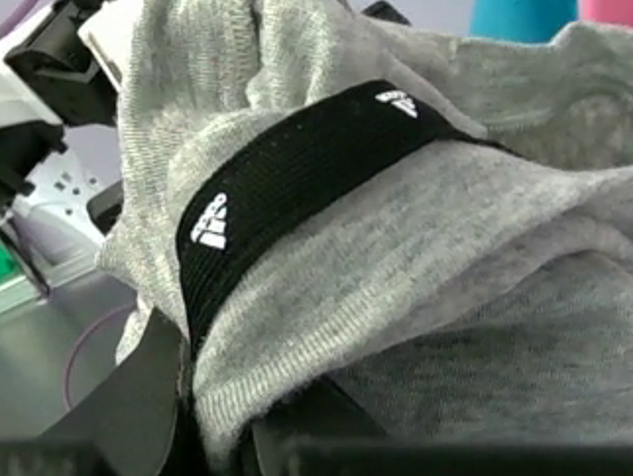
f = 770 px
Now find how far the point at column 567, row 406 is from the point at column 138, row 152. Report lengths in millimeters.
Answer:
About 78 mm, straight-line.
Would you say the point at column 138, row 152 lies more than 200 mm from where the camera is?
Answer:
No
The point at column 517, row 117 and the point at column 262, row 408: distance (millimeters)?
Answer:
Somewhere around 92 mm.
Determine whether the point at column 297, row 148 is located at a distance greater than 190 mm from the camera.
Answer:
No
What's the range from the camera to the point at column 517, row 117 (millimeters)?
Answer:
That's 153 mm.
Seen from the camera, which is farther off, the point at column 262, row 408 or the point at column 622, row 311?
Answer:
The point at column 622, row 311, it's more distant.
